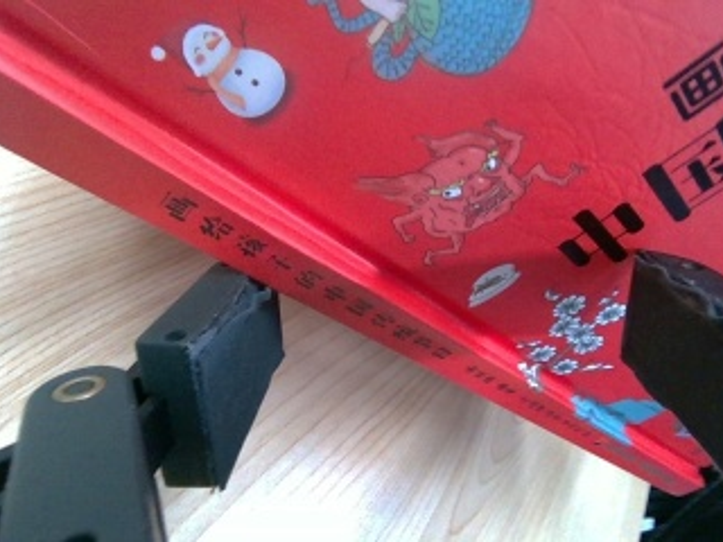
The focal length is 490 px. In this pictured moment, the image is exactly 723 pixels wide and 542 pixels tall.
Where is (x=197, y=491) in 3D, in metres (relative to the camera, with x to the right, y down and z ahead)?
(-0.048, 0.065, 0.148)

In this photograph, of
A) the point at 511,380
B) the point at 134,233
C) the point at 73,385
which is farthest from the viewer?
the point at 134,233

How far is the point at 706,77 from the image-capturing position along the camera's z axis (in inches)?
2.79

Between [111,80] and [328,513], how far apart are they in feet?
0.49

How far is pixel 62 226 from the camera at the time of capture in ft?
0.50

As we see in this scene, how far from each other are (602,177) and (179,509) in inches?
5.50

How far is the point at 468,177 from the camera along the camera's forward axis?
82 millimetres

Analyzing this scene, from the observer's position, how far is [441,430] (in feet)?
0.72

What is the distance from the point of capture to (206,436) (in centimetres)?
7.0

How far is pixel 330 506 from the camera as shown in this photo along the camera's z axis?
0.17 metres

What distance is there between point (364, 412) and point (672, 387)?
5.24 inches

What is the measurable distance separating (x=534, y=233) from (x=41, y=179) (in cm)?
14.3

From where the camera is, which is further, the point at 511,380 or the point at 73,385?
the point at 511,380

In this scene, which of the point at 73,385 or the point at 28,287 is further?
the point at 28,287

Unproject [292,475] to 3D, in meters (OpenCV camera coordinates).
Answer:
(-0.023, 0.069, 0.168)

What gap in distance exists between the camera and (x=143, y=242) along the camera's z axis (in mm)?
165

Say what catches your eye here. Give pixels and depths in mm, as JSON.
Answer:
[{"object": "red hardcover book", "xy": [514, 136], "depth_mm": 78}, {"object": "wooden bench", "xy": [64, 258], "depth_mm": 149}]

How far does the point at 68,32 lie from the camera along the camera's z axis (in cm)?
6.8
